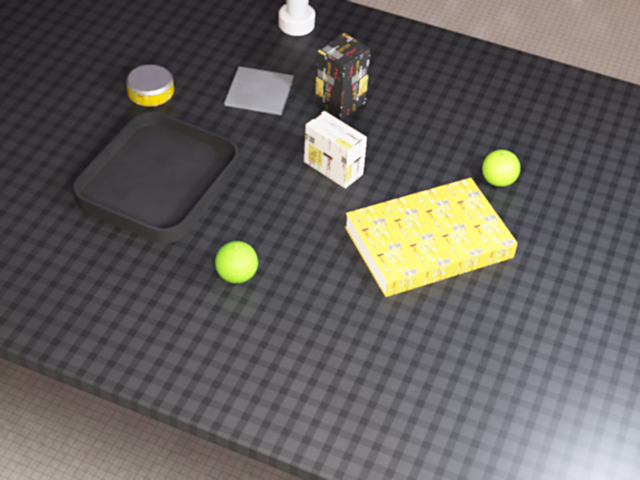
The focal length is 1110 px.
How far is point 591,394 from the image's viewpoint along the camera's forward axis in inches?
65.60

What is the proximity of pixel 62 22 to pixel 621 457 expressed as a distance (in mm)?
1349

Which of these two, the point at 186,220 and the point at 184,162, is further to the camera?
the point at 184,162

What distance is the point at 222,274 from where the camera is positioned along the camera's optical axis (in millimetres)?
1751

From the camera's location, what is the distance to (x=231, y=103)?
80.99 inches

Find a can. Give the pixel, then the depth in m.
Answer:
(149,85), 2.038 m

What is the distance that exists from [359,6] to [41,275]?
2.977 feet

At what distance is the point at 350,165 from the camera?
6.237 feet

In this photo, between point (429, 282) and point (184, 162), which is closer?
point (429, 282)

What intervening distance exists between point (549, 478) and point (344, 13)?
3.591ft

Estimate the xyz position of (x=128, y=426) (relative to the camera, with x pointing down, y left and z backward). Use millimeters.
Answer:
(444, 456, -2642)

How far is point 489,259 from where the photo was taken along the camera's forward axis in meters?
1.819

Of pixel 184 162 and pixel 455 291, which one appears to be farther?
pixel 184 162

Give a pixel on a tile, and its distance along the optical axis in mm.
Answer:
[259, 90], 2085 mm

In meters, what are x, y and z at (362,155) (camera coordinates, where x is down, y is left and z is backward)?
(-0.146, -0.073, -1.917)

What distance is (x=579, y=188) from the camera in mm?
1957

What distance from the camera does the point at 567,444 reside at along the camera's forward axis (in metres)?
1.606

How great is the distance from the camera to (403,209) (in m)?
1.857

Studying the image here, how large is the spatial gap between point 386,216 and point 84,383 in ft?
1.838
